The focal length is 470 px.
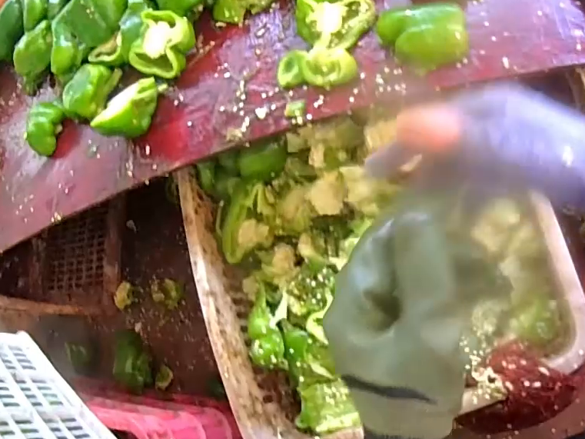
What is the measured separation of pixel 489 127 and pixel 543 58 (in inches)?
7.04

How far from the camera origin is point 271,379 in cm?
53.8

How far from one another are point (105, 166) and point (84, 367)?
1.760 feet

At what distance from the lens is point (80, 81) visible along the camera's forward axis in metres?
0.531

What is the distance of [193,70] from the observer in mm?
497

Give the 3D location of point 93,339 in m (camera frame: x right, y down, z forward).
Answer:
(-0.451, 0.231, 0.943)

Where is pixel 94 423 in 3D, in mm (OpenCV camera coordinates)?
(-280, 241, 540)

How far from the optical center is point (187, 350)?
84.7cm

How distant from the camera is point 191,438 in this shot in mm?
589

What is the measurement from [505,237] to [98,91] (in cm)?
48.9

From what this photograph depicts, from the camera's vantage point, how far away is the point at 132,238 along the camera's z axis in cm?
95.3

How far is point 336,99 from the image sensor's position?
0.407m

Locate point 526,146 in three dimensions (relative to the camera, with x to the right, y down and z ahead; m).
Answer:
(0.113, -0.038, 0.210)

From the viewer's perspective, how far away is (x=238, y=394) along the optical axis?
1.516 feet

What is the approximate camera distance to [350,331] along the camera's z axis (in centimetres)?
21.4
